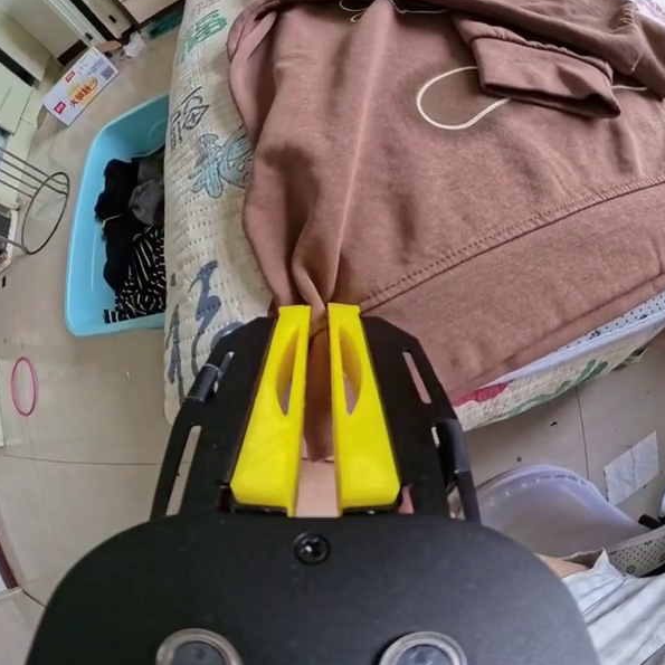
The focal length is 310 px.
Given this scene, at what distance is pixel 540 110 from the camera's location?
0.530ft

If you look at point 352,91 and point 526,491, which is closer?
point 352,91

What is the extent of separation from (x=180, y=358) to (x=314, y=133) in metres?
0.176

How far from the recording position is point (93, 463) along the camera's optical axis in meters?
0.773

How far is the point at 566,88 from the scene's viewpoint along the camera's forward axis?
0.150 meters

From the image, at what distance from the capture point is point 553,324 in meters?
0.155

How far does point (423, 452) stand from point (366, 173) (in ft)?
0.521

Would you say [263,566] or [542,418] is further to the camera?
[542,418]

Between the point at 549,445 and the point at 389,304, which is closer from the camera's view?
the point at 389,304

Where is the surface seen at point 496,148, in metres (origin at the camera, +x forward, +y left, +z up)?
(0.163, -0.107, 0.115)

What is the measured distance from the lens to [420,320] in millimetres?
159

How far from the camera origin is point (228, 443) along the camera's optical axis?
0.072 m

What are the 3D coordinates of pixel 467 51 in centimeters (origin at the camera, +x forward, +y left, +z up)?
(17.4, -11.3, 22.1)

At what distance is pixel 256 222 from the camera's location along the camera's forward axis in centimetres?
17.6

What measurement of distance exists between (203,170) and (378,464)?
0.815 ft

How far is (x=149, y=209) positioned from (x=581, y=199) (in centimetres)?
68.8

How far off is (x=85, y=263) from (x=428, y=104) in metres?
0.712

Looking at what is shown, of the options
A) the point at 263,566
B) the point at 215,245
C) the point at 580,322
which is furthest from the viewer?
the point at 215,245

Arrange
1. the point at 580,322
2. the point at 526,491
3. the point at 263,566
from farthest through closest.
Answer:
the point at 526,491 > the point at 580,322 > the point at 263,566

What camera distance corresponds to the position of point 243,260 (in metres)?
0.194

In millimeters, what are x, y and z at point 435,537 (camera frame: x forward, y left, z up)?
(51, -19, -39)

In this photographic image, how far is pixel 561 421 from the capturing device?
588 millimetres

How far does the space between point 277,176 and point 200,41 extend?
317 millimetres
